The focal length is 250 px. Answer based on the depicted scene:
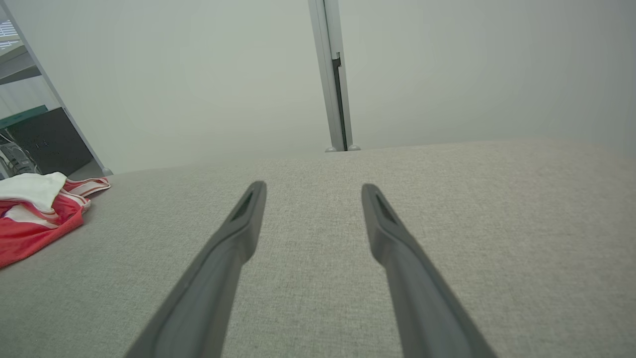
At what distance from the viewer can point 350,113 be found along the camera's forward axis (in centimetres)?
67.1

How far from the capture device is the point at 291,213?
0.290m

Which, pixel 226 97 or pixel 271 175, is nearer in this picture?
pixel 271 175

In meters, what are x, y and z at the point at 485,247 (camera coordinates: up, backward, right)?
(-0.063, -0.208, 0.148)

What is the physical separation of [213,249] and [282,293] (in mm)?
154

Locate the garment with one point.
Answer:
(35, 213)

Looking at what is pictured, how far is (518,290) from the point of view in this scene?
6.83 inches

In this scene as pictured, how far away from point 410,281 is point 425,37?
62.9 centimetres

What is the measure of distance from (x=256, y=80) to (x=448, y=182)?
1.880ft

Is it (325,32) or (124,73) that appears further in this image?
(124,73)

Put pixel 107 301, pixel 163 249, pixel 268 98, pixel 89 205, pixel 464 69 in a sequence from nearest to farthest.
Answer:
pixel 107 301, pixel 163 249, pixel 89 205, pixel 464 69, pixel 268 98

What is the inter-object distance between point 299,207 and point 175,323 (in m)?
0.246

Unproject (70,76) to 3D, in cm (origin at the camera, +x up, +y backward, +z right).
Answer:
(33.9, -77.6, -83.5)

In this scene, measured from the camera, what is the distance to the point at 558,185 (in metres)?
0.260

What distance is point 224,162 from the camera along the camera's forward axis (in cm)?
49.4

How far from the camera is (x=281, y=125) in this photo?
0.726m

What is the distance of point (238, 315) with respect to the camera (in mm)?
194

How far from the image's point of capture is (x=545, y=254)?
193 millimetres
